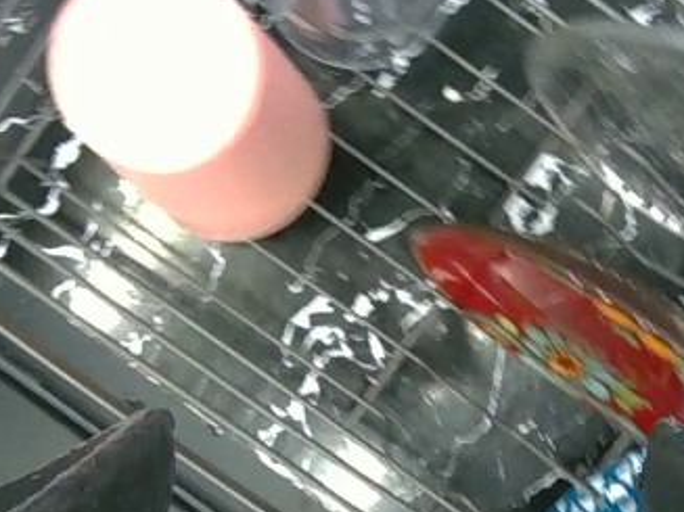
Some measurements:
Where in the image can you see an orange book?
not in view
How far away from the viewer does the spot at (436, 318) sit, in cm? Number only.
39.3
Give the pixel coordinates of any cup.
(183, 92)
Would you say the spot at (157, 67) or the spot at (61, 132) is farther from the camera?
spot at (61, 132)
